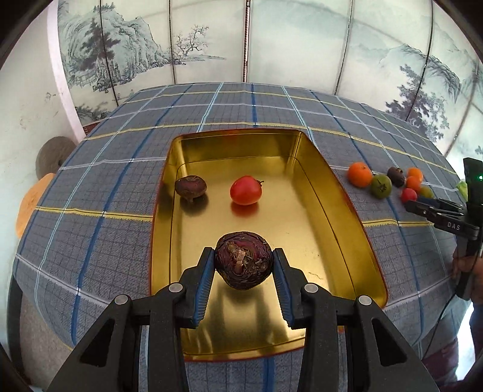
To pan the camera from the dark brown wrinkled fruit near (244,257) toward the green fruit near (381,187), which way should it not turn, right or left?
left
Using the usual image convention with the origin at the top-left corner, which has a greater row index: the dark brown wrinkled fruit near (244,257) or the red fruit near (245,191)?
the dark brown wrinkled fruit
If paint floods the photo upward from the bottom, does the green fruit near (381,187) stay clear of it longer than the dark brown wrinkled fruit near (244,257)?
yes
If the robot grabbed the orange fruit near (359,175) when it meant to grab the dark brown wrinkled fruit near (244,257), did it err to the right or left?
right
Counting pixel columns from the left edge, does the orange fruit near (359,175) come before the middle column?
no
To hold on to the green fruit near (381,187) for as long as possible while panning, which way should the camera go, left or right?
right
